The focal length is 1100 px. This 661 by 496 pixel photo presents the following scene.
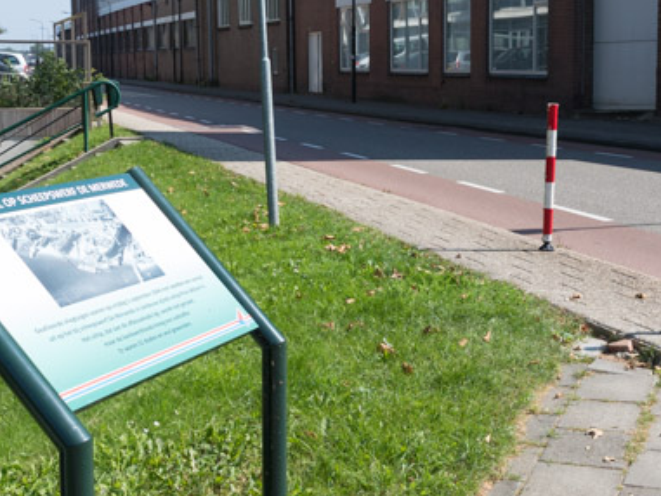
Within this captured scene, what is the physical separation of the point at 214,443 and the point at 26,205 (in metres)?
2.11

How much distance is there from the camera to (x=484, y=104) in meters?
29.5

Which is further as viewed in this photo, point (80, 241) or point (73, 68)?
point (73, 68)

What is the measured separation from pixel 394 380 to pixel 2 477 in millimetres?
1698

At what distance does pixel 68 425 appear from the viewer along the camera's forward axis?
7.09 feet

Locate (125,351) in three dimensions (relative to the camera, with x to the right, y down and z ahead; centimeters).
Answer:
(-45, 22, 247)

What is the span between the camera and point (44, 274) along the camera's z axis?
2421 millimetres

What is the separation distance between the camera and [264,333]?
9.58 feet

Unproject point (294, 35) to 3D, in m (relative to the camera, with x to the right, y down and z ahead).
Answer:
(-1.44, -8.58, 44.22)

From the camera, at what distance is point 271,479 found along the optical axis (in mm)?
3003

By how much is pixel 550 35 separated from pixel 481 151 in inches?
348

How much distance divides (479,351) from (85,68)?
897 inches

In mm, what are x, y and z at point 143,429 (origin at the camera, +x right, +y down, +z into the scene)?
(-781, 756, 4738)

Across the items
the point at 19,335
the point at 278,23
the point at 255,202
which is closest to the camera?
the point at 19,335

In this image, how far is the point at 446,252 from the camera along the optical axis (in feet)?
27.3

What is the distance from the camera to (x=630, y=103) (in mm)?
24336

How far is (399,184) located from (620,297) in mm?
7420

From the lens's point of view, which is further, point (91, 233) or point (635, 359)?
point (635, 359)

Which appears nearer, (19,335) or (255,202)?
(19,335)

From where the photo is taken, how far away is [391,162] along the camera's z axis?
55.2 ft

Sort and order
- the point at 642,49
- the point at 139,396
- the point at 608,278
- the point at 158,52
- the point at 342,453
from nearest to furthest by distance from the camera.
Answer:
1. the point at 342,453
2. the point at 139,396
3. the point at 608,278
4. the point at 642,49
5. the point at 158,52

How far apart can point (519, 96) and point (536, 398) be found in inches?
924

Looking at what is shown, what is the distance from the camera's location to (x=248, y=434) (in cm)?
449
